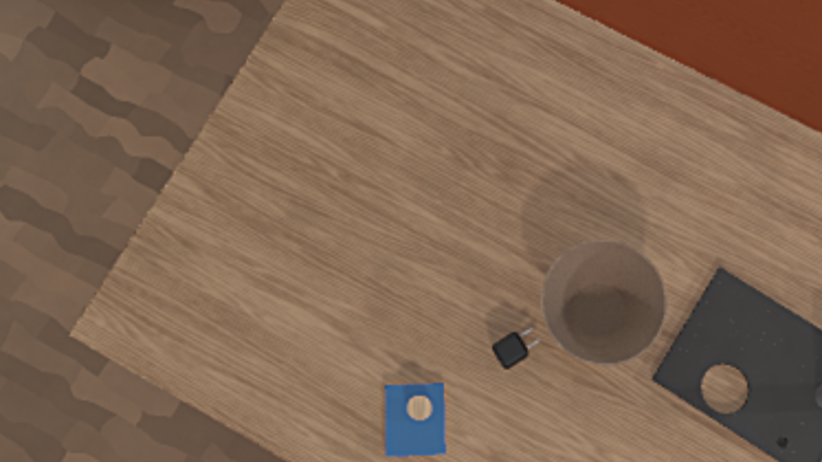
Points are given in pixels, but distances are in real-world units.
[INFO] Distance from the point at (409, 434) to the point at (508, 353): 11.9 cm
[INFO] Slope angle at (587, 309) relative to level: 0°
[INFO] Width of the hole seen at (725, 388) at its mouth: 4.6 cm
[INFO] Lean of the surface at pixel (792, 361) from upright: 90°
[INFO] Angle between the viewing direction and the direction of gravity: 13°
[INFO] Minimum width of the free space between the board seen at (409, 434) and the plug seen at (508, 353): 5.5 cm
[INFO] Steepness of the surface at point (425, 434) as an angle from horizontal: 0°
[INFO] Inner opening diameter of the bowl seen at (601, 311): 11.1 cm
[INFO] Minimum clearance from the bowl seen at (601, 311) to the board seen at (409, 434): 11.8 cm
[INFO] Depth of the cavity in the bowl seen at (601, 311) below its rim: 5.5 cm
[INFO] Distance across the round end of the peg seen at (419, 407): 2.2 cm
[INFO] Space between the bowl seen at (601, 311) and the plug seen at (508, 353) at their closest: 2.6 cm
